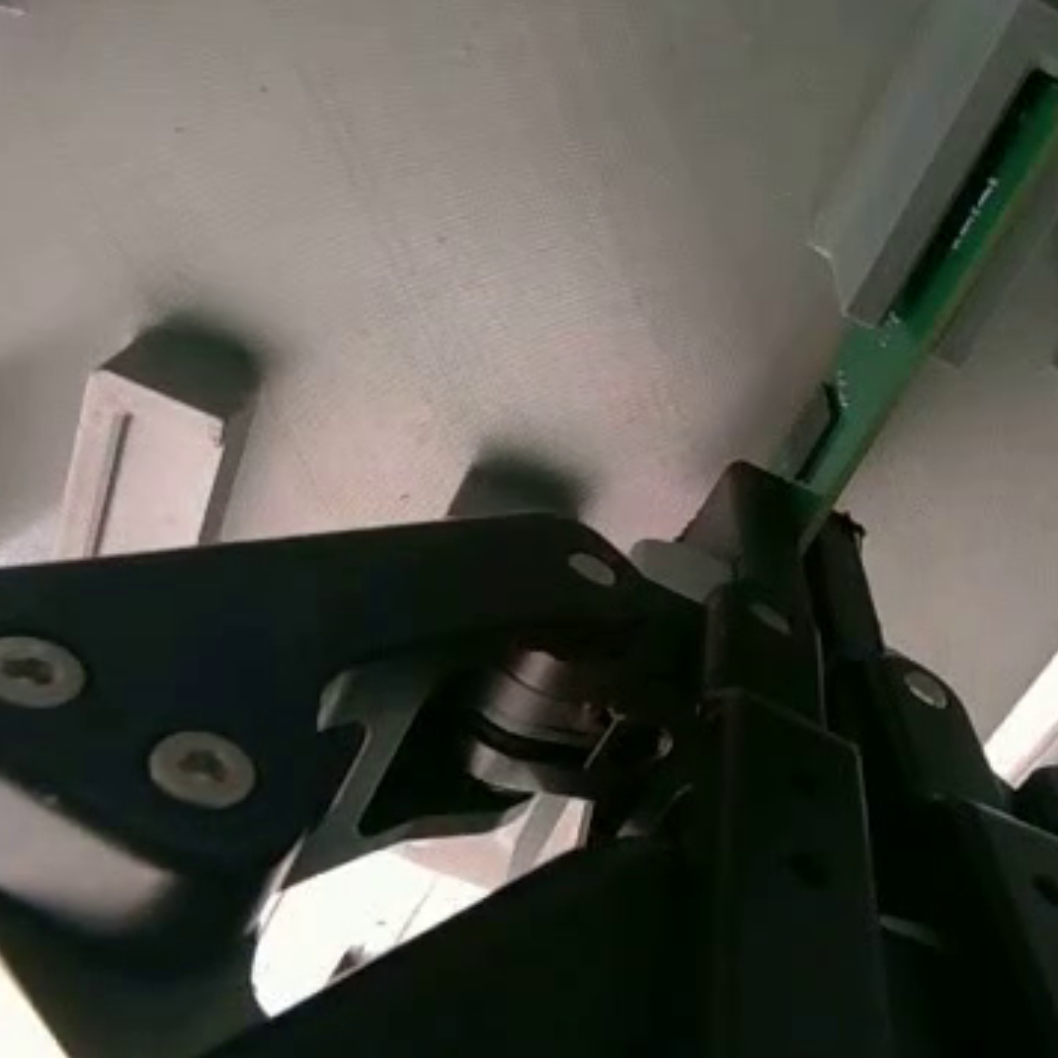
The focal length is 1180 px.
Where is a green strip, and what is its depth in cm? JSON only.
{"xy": [878, 360], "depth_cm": 14.1}
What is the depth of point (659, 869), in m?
0.09
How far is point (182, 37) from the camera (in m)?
0.14
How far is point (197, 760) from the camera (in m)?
0.07
